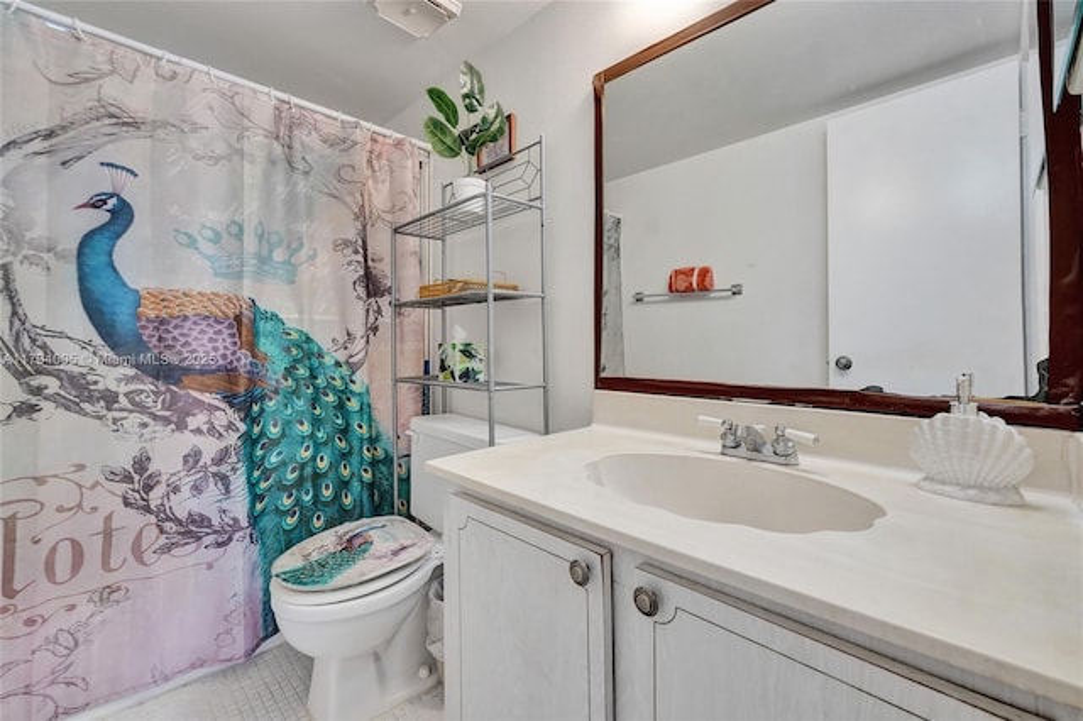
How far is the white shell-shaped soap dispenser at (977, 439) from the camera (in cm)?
67.4
